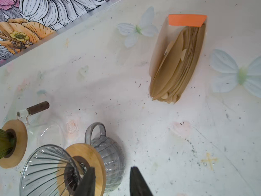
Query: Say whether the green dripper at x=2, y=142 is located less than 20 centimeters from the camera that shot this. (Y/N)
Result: N
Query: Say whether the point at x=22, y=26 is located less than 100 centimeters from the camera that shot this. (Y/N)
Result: Y
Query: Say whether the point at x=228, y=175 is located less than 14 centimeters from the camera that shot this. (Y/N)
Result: N
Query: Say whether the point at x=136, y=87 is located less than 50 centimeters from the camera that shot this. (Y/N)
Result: Y
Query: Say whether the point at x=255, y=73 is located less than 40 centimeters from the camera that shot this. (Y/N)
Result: Y
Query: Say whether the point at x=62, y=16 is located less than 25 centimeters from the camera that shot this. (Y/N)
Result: N
